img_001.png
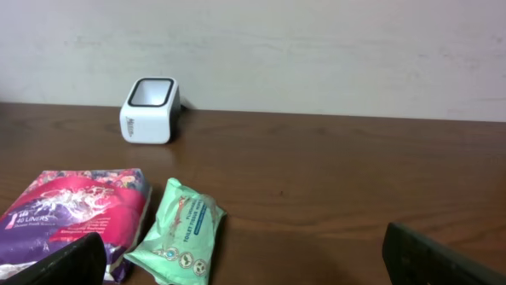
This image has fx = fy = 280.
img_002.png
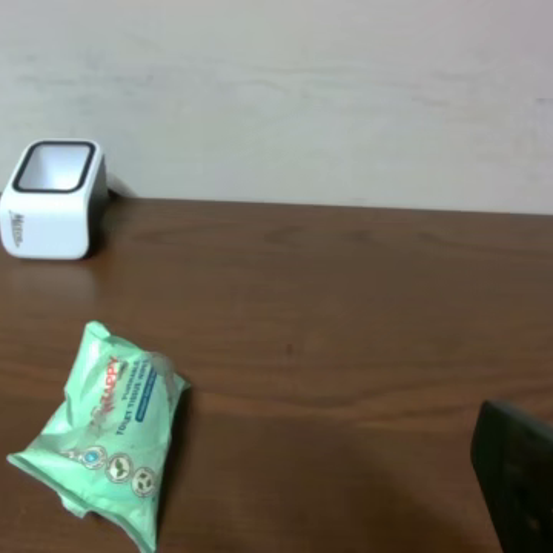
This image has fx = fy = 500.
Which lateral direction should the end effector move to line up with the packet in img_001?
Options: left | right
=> left
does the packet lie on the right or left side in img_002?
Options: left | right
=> left
